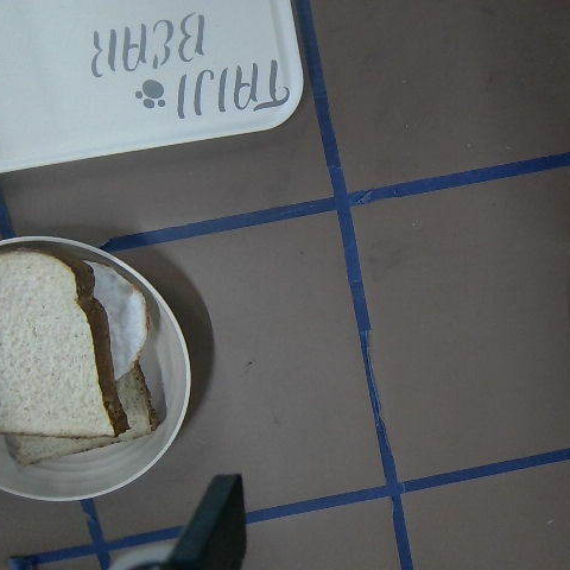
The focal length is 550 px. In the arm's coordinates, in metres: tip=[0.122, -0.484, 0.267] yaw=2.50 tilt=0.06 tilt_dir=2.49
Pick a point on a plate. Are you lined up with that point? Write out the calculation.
Plate: at (96, 472)
Spot straight below the gripper: (363, 320)
Gap right in the picture ≈ -0.209 m
Gap up in the picture ≈ -0.110 m
Picture right, in the arm's axes = (cos(yaw), sin(yaw)) = (cos(2.50), sin(2.50)) = (-0.801, 0.598)
Picture up, in the arm's axes = (-sin(yaw), cos(yaw)) = (-0.598, -0.801)
Move = gap right × picture right + gap up × picture up = -0.209 × (-0.801, 0.598) + (-0.110) × (-0.598, -0.801) = (0.233, -0.037) m
New position = tip + move = (0.122, -0.484) + (0.233, -0.037) = (0.355, -0.521) m
Length of the move = √(0.233² + (-0.037)²) = 0.236 m
Lined up (within 0.02 m)? 0.236 ≥ 0.02, so no
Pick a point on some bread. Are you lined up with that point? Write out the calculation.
Bread: at (49, 368)
Spot straight below the gripper: (363, 320)
Gap right in the picture ≈ -0.221 m
Gap up in the picture ≈ -0.020 m
Picture right, in the arm's axes = (cos(yaw), sin(yaw)) = (cos(2.50), sin(2.50)) = (-0.801, 0.598)
Picture up, in the arm's axes = (-sin(yaw), cos(yaw)) = (-0.598, -0.801)
Move = gap right × picture right + gap up × picture up = -0.221 × (-0.801, 0.598) + (-0.020) × (-0.598, -0.801) = (0.189, -0.116) m
New position = tip + move = (0.122, -0.484) + (0.189, -0.116) = (0.311, -0.600) m
Length of the move = √(0.189² + (-0.116)²) = 0.222 m
Lined up (within 0.02 m)? 0.222 ≥ 0.02, so no
